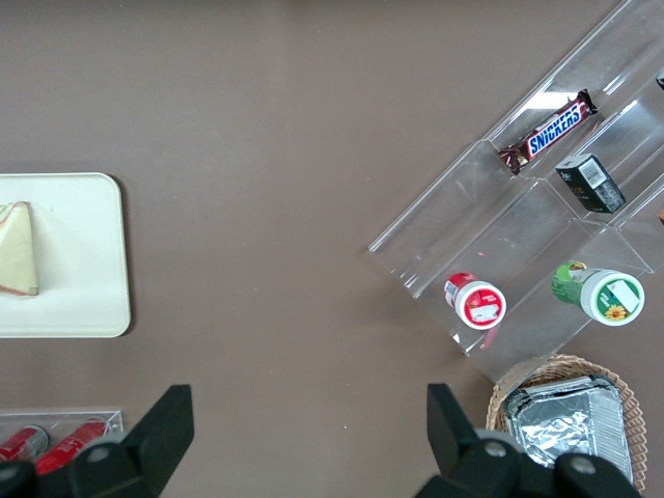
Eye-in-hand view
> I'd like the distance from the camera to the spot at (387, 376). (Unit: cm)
approx. 64.6cm
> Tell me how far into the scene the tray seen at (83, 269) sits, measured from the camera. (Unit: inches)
approx. 25.3in
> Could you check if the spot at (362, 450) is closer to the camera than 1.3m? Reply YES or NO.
YES
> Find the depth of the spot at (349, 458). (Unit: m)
approx. 0.668m
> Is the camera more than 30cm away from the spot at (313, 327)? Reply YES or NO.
YES
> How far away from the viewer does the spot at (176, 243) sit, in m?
approx. 0.630m
